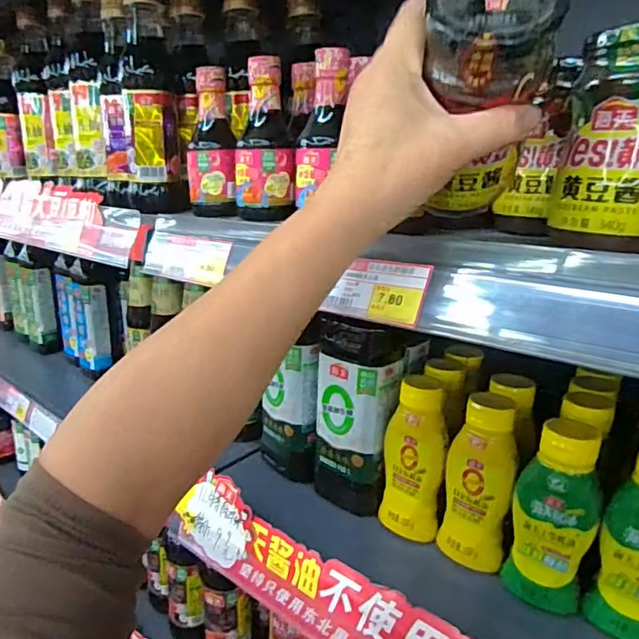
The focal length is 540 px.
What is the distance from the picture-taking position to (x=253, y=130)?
0.523 metres

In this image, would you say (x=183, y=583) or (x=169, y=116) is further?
(x=183, y=583)

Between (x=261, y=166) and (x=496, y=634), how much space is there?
0.473 meters

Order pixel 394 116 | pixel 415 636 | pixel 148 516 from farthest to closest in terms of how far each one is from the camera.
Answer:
pixel 415 636, pixel 394 116, pixel 148 516

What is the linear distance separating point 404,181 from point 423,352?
1.090 ft

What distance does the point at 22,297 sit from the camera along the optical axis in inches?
40.79

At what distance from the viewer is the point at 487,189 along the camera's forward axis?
0.337 meters

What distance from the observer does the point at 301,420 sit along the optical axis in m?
0.599

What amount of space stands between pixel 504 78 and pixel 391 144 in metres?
0.065

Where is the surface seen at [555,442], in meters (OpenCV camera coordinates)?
(0.179, 0.096, 0.429)

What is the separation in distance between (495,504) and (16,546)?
39.4 centimetres

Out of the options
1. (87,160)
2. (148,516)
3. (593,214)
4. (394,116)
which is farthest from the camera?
(87,160)

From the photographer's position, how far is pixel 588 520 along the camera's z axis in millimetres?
433

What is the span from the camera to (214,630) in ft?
2.395

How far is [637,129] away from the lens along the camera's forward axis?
1.062 ft

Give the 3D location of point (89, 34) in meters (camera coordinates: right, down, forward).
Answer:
(-0.294, -0.362, 0.680)

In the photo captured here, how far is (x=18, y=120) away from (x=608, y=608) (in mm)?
977

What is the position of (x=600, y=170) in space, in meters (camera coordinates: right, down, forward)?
(0.160, -0.085, 0.336)

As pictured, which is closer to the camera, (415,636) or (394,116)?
(394,116)

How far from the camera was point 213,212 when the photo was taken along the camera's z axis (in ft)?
1.957

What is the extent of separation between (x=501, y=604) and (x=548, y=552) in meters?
0.073

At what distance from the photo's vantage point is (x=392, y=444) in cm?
53.6
